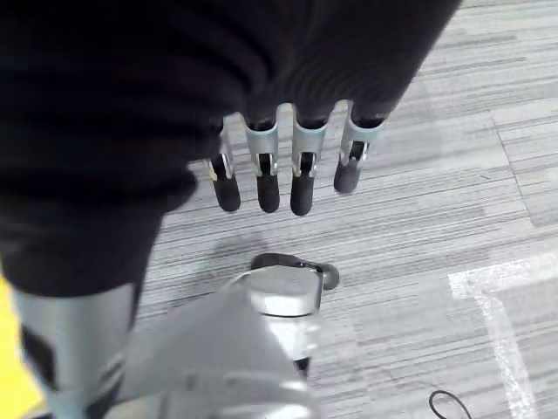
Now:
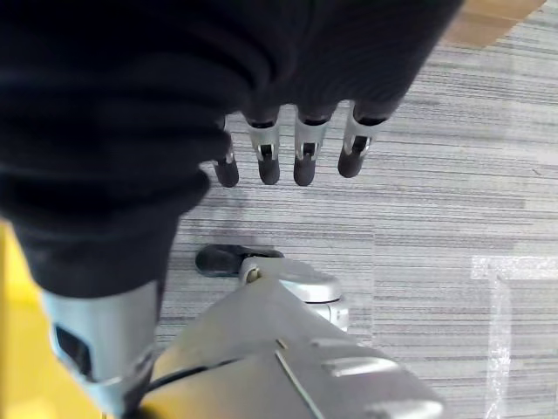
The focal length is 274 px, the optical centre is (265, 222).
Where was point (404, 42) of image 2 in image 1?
on the gripper
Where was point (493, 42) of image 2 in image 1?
hidden
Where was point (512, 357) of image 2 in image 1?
[530, 378]
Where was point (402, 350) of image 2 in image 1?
[405, 398]
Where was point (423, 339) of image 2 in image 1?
[424, 379]
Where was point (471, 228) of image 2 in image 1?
[437, 247]
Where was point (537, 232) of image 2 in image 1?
[508, 235]
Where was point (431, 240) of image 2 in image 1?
[399, 269]
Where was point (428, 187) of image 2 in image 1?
[380, 217]
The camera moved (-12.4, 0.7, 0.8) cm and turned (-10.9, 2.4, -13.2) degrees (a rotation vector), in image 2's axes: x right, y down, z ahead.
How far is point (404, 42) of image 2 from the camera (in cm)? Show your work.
Same point in image 1: it moves with the camera, so can't triangulate
Depth ≈ 6.8 cm
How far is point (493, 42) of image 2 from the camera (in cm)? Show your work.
Same point in image 1: hidden, so can't triangulate
Depth ≈ 62.4 cm
